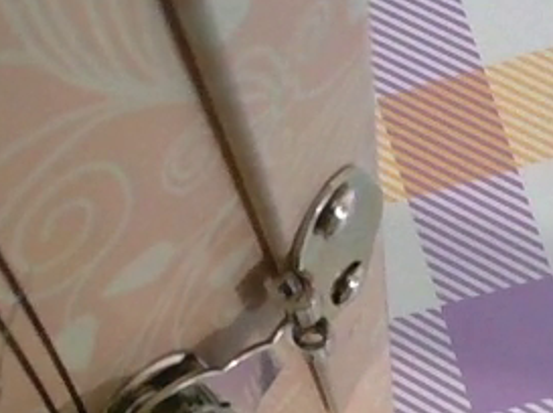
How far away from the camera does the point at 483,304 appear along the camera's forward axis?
61.4cm

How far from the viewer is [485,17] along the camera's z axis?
2.211 ft

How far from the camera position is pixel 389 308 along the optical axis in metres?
0.62

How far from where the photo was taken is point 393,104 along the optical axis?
66.2 cm

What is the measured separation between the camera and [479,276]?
24.40 inches

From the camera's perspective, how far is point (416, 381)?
603mm

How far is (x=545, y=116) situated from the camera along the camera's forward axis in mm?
647

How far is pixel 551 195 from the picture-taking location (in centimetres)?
63.1

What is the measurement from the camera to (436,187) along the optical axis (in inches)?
25.25
